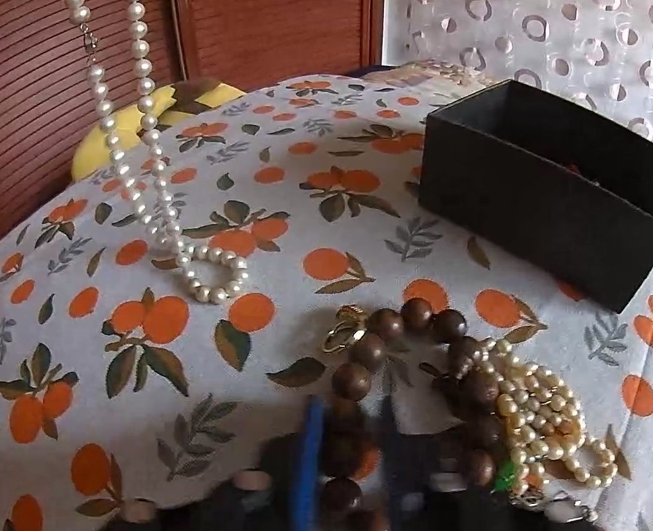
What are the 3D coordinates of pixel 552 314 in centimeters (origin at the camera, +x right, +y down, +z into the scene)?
(10.3, 2.0, 15.0)

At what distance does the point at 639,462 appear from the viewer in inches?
3.71

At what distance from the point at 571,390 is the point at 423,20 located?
2.314m

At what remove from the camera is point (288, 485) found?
74mm

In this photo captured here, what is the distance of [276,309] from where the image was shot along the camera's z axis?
0.162 m

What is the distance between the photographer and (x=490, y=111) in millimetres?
224

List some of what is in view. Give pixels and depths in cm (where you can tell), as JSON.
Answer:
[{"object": "orange-print cloth", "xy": [154, 367], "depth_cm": 14.4}, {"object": "brown wooden bead bracelet", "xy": [357, 374]}, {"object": "strand", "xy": [146, 85]}]

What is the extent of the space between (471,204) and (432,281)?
0.158ft

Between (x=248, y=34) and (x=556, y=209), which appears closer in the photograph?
(x=556, y=209)

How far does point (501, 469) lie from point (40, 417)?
18.9cm

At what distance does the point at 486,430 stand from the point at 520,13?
2141 mm

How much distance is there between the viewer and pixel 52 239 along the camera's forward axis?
0.724 feet

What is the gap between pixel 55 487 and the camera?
0.338 feet

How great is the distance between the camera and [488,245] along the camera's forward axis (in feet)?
0.605

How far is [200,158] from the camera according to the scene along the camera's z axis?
274 mm

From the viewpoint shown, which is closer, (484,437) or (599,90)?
(484,437)

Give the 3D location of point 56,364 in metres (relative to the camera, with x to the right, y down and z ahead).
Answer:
(-0.133, 0.043, 0.146)

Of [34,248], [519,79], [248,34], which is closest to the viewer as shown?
[34,248]
